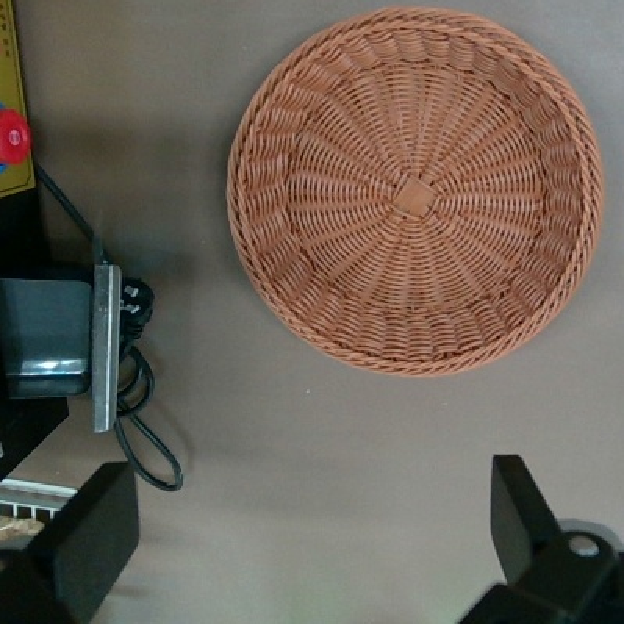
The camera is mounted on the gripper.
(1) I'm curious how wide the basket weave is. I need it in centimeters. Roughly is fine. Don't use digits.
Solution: Twenty-nine centimetres
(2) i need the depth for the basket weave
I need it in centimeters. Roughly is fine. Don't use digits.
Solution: Fifty centimetres
